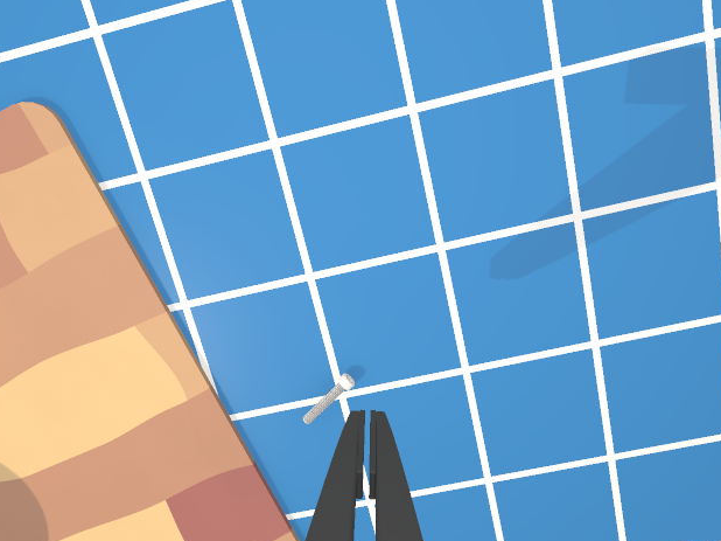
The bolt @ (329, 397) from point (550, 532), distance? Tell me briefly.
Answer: 11.4 cm or so.
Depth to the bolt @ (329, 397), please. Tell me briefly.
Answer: About 19.4 cm from the camera.
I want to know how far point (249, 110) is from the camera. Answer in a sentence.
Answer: I'd estimate 17.5 cm.
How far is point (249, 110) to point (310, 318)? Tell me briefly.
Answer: Around 8.1 cm.
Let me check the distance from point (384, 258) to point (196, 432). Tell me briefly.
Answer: 10.6 cm or so.
